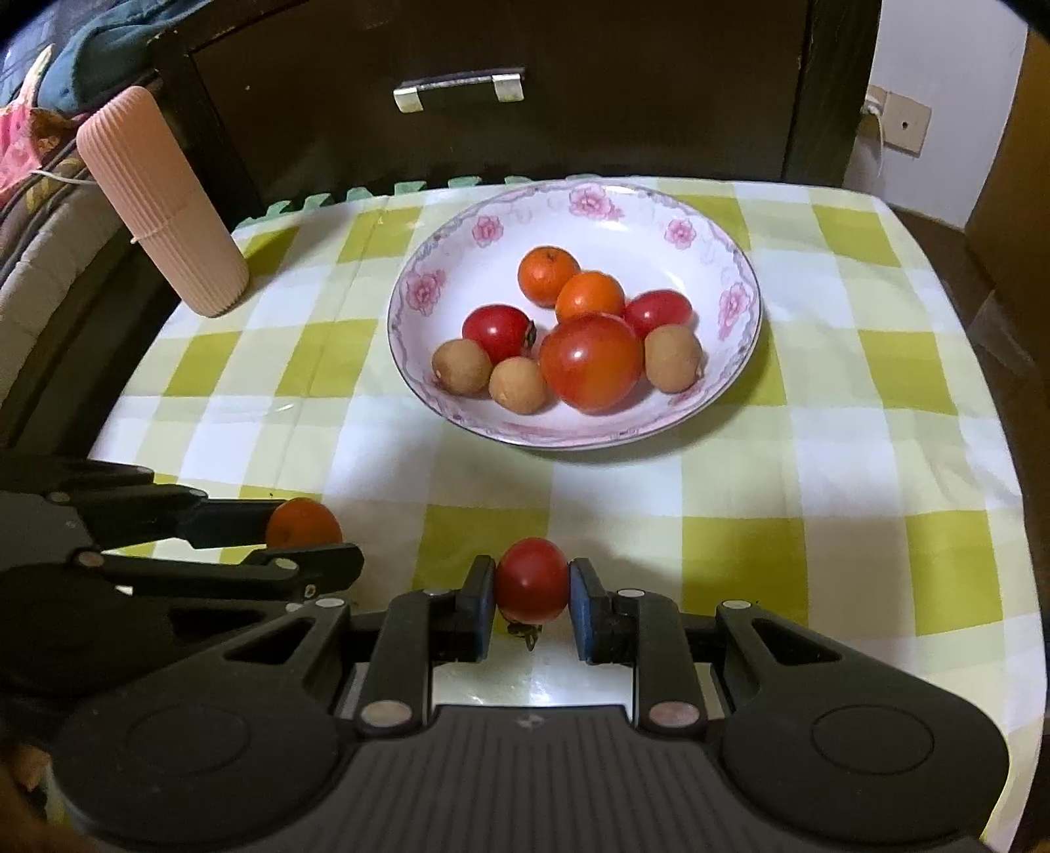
**I'm trying to figure out which is smaller in real life, the tomato near (592, 359) or the tan round fruit near (672, 348). Which is it?**
The tan round fruit

**To get to the tomato near (592, 359) in this view, which way must the tall pink ribbed cylinder slide, left or right?**
Right

**The tan round fruit near (672, 348) is fixed in place; which horizontal direction should the tall pink ribbed cylinder be shifted to reach it?**
Right

